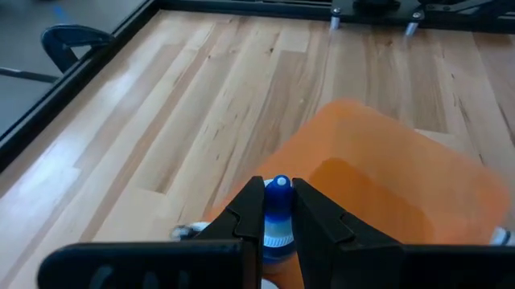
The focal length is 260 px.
Q1. What distance is the blue cap near [280, 193] from the robot's fingertips? Round it. Tell me briefly.
A1. I estimate 1 cm.

Q2. The blue-capped bottle near [277, 210]: how do the jaws need to move on all three axes to get there? Round it. Tell me briefly.
A2. The blue-capped bottle near [277, 210] is 0 cm to the left, 0 cm down and 1 cm back.

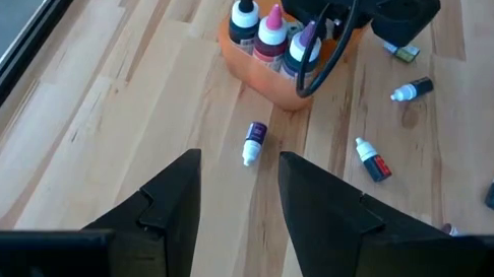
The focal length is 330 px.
Q3. What distance is the loose bottle near [251, 142] from the robot's fingertips? Round it. Tell me briefly.
A3. I estimate 24 cm.

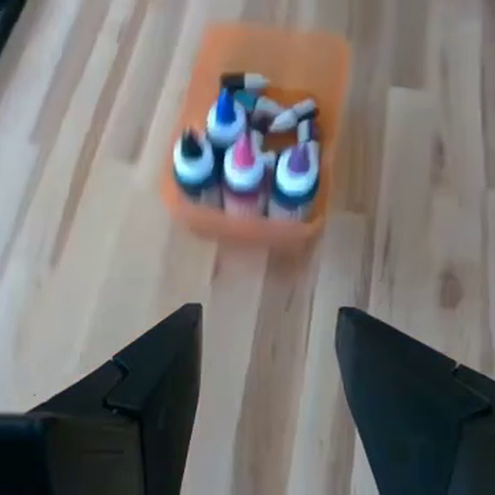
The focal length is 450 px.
Q4. What distance is the orange tray near [323, 62] from the robot's fingertips? Round it. Tell me briefly.
A4. I estimate 41 cm.

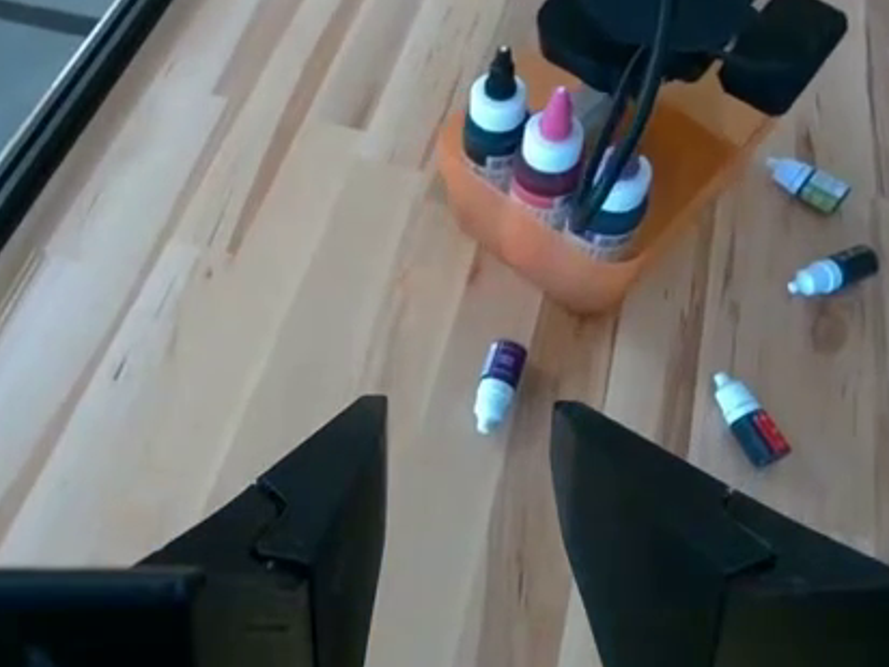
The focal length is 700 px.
Q5. What distance is the orange tray near [672, 188] from the robot's fingertips? Round it. Tell me briefly.
A5. I estimate 36 cm.

